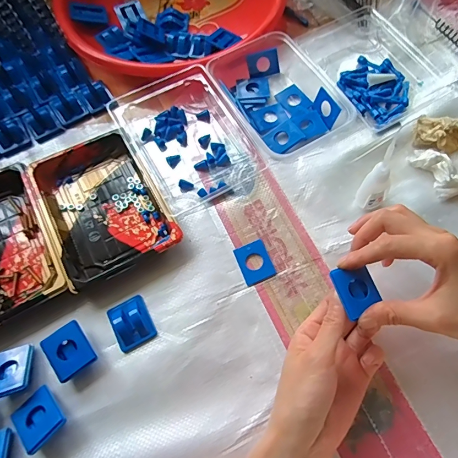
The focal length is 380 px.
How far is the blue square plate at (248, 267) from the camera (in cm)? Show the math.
Opposite edges: (246, 244), (262, 281)
Actual size: about 4.1 cm
Size in the image = sqrt((262 - 246)^2 + (281 - 244)^2) = 40 px
Distance from the camera = focal length * actual size / size in the image = 380 * 4.1 / 40 = 38.9 cm
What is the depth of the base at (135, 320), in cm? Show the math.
Opposite edges: (122, 302), (140, 346)
Actual size: about 4.4 cm
Size in the image = sqrt((140 - 122)^2 + (346 - 302)^2) = 48 px
Distance from the camera = focal length * actual size / size in the image = 380 * 4.4 / 48 = 34.8 cm
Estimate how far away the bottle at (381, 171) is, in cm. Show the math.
Opposite edges: (396, 136), (356, 206)
Actual size: about 7.9 cm
Size in the image = sqrt((396 - 356)^2 + (206 - 136)^2) = 81 px
Distance from the camera = focal length * actual size / size in the image = 380 * 7.9 / 81 = 37.1 cm
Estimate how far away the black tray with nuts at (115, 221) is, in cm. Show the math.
Opposite edges: (74, 146), (128, 269)
Actual size: about 13.9 cm
Size in the image = sqrt((128 - 74)^2 + (269 - 146)^2) = 134 px
Distance from the camera = focal length * actual size / size in the image = 380 * 13.9 / 134 = 39.4 cm
